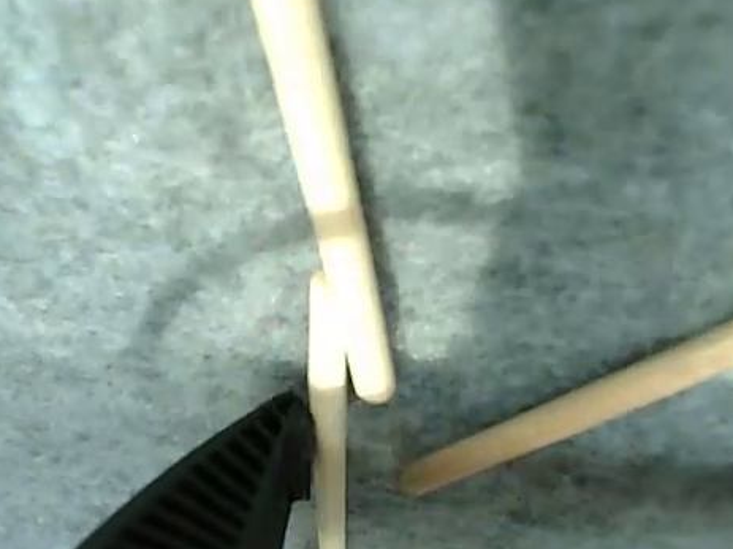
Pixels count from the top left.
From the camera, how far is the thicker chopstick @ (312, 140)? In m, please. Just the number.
0.100
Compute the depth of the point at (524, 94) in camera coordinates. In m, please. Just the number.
0.103
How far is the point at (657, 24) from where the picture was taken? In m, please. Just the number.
0.096
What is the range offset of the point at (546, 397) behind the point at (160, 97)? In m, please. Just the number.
0.030
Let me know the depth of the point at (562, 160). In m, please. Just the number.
0.108
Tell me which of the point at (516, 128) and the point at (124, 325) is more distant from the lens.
point at (124, 325)
